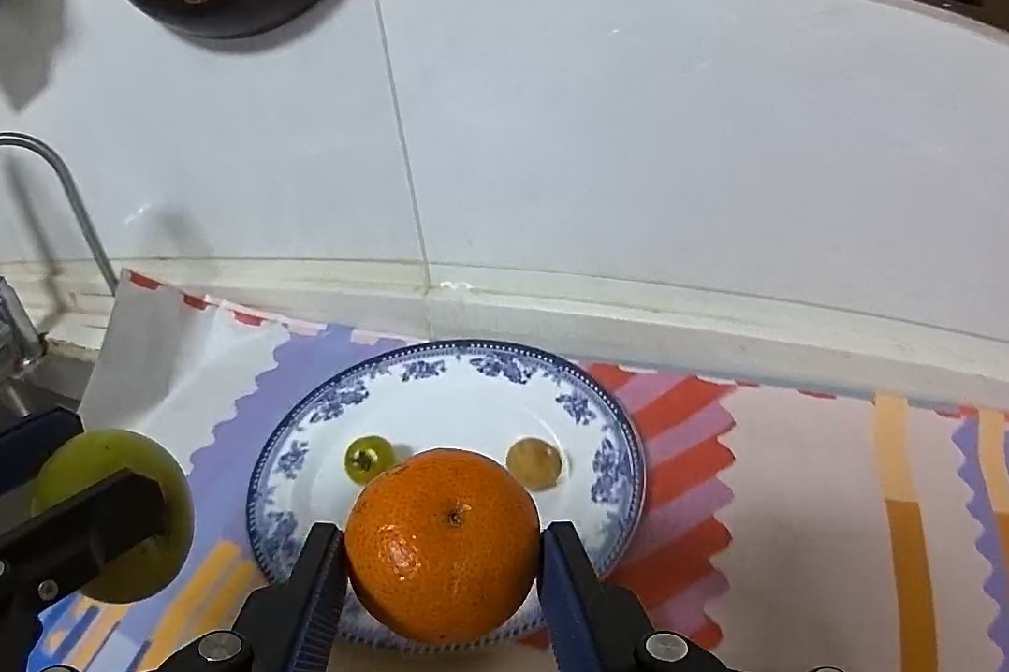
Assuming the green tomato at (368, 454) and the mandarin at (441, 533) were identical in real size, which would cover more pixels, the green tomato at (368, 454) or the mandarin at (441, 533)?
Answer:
The mandarin.
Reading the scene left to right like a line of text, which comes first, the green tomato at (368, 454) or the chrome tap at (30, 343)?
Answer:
The chrome tap.
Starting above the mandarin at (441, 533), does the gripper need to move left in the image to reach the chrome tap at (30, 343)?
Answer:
Yes.
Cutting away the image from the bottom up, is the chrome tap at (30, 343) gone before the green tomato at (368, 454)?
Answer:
No.
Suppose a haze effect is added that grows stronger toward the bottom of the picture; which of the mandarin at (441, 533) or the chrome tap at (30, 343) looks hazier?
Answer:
The mandarin.
